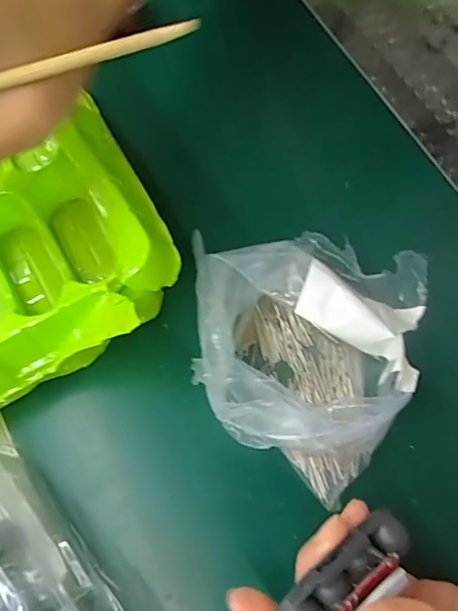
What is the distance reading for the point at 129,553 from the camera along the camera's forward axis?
23.0 cm

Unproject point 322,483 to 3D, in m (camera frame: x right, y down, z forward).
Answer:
(0.048, 0.093, 0.243)

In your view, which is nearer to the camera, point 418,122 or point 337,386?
point 337,386

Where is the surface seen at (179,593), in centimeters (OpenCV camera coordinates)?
(-2.4, 14.1, 22.3)

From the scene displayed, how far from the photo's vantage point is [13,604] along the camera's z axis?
168mm

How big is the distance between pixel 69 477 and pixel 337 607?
14.8cm

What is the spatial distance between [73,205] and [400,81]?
2.941 feet

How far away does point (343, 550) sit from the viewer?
0.180 meters

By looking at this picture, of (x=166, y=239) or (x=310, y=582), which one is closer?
(x=310, y=582)

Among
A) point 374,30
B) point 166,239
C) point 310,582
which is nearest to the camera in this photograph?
point 310,582

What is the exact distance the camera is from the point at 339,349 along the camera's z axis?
0.901 ft

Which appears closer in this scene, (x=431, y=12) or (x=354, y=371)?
(x=354, y=371)

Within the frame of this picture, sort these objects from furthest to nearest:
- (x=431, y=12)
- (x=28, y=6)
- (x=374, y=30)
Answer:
(x=374, y=30) > (x=431, y=12) > (x=28, y=6)

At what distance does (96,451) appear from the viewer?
0.835 feet

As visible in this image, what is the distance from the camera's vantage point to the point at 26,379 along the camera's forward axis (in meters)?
0.246

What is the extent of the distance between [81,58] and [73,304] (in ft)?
0.329

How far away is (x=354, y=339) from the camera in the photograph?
258 mm

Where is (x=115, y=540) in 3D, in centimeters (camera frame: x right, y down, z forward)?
(-5.7, 11.9, 23.2)

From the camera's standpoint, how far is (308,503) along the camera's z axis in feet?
0.798

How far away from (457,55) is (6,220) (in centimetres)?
94.5

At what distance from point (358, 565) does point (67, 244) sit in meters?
0.215

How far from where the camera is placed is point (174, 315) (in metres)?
0.287

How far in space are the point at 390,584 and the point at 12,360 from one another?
0.191 meters
